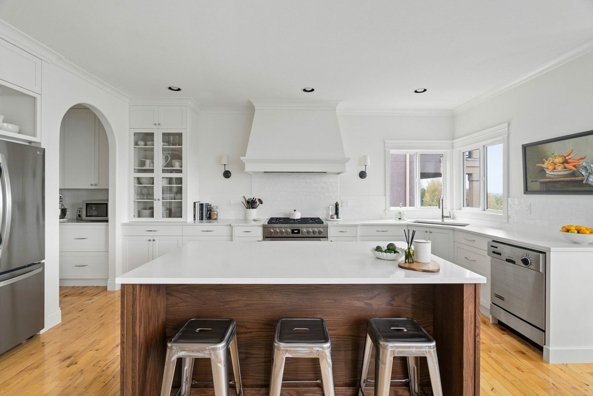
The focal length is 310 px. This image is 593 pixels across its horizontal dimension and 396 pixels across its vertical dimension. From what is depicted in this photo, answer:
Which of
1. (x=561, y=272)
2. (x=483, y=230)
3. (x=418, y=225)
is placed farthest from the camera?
(x=418, y=225)

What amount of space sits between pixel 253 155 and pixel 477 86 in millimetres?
2929

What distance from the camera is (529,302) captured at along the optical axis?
8.41 feet

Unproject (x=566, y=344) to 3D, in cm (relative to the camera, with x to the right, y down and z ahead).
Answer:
(208, 112, 238)

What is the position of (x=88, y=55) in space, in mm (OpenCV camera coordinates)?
(-1982, -1352, 2951)

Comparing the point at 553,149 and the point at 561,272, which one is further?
the point at 553,149

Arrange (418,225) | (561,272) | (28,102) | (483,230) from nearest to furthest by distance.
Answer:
(561,272) → (28,102) → (483,230) → (418,225)

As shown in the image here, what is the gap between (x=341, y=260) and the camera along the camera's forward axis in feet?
6.38

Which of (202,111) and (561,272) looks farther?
(202,111)

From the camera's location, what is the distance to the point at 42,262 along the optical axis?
2787 mm

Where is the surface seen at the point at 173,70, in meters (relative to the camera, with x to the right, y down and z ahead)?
(-1.31, -1.35, 3.29)

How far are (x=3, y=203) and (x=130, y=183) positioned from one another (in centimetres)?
199

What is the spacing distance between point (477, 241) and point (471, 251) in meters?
0.19

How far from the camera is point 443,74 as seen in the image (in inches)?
131

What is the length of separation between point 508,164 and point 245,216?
350cm

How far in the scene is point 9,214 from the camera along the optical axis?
2.37 meters

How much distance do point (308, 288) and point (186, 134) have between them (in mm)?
3260

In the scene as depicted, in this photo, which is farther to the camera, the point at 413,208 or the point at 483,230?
the point at 413,208

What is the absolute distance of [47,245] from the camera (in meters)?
2.88

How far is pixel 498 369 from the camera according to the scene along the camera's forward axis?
2264 millimetres

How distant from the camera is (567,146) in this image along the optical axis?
9.36 ft

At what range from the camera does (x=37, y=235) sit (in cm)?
268

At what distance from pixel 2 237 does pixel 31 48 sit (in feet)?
5.42
